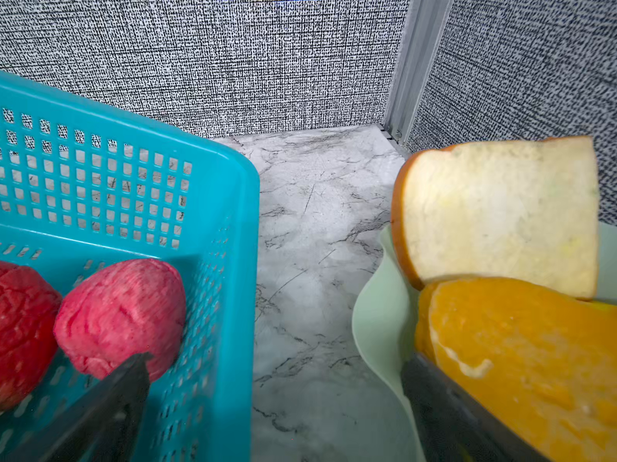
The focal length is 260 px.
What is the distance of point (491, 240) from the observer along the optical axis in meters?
0.152

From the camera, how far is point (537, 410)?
0.110 meters

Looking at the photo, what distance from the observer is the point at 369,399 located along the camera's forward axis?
0.167 meters

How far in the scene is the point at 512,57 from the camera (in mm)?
308

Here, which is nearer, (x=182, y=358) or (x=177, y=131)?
(x=182, y=358)

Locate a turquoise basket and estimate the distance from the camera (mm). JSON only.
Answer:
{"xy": [75, 168], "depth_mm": 158}

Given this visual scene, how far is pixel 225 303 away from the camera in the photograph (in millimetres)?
109

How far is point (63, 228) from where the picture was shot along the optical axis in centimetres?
18.0

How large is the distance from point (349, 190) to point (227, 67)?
22.9cm

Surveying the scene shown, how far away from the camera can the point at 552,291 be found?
0.471ft

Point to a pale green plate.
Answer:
[379,320]

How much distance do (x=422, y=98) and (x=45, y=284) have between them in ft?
1.608

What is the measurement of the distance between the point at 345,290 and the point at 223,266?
119 mm

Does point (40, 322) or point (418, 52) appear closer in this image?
point (40, 322)

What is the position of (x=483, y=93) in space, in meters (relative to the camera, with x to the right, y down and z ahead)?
(0.210, -0.157, 0.342)

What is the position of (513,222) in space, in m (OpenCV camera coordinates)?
(0.107, -0.004, 0.152)

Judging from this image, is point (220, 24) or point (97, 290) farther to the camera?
point (220, 24)

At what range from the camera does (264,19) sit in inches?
12.63

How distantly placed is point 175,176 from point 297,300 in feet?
0.422
